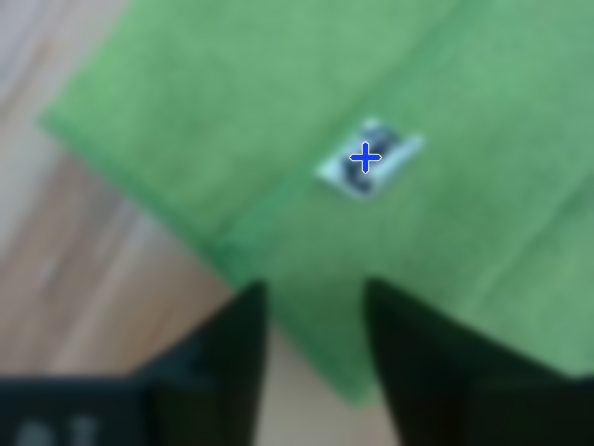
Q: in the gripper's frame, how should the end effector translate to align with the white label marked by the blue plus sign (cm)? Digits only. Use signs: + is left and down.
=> -1.5, -3.5
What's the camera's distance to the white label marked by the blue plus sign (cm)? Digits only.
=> 11.5
